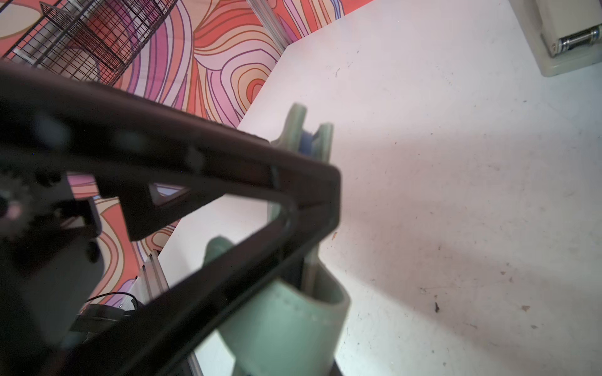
The card holder located at 286,319 to the spot at 438,322, how far? (Unit: inches) Format: JSON
Answer:
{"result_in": 6.3}
Depth reading at the spot at 465,266? (Unit: inches) Format: JSON
Answer:
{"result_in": 6.2}
Estimate depth: the spot at 172,43. (Unit: inches) Format: JSON
Answer:
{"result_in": 21.1}
Can you see whether the card holder located at 286,319 or the spot at 347,43 is farther from the camera? Format: JSON
Answer:
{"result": "spot at 347,43"}
For this image, is the camera closer to the spot at 438,322 or not, when compared with the spot at 95,67? Format: JSON
Answer:
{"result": true}
depth of the spot at 398,194
(Unit: inches) Format: JSON
Answer:
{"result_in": 8.5}
